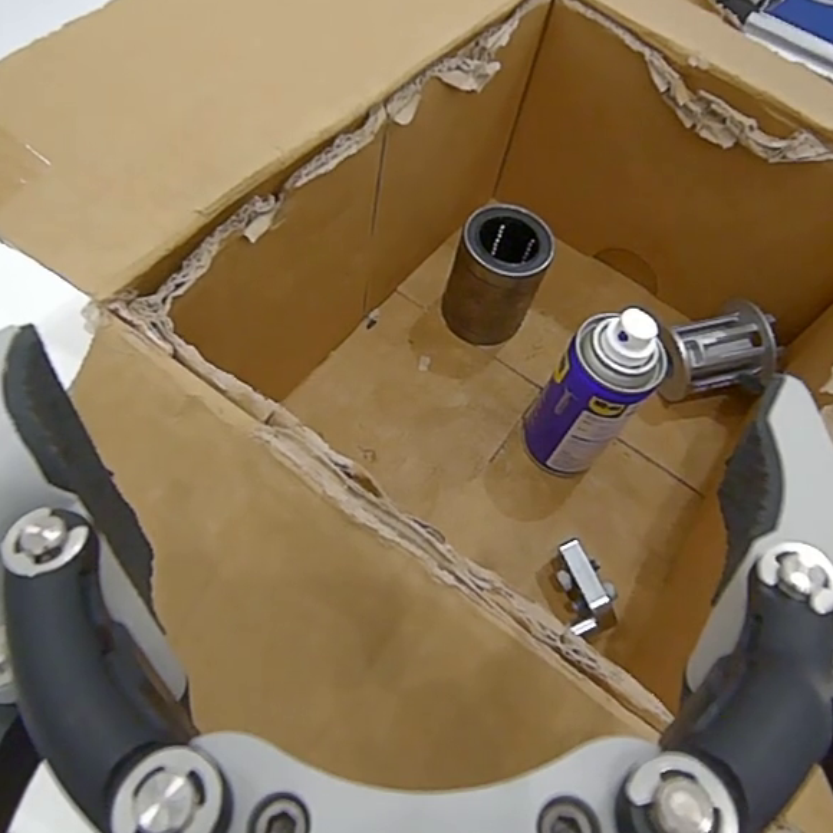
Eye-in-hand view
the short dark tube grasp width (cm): 5
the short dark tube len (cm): 8
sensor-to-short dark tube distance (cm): 36
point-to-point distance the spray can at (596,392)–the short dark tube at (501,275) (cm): 8
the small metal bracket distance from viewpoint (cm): 32
